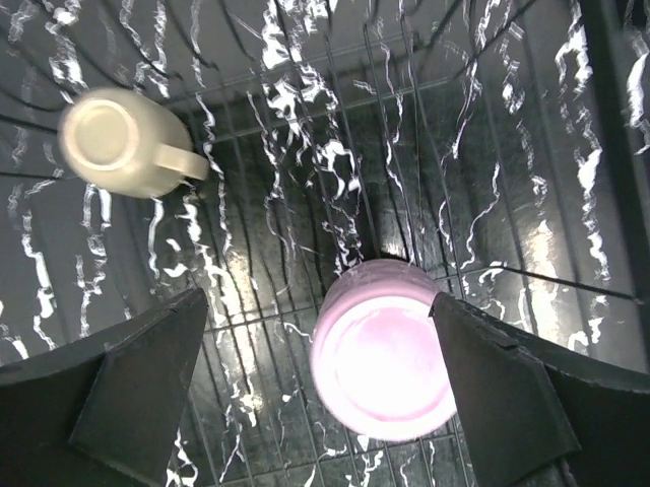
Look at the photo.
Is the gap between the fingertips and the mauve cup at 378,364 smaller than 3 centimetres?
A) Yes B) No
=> B
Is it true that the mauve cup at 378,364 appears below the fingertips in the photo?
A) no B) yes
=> B
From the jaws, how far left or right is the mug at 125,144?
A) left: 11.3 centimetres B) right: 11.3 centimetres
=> A
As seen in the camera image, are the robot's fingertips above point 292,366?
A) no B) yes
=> B
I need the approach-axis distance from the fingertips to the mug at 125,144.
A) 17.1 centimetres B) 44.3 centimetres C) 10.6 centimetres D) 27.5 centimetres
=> C
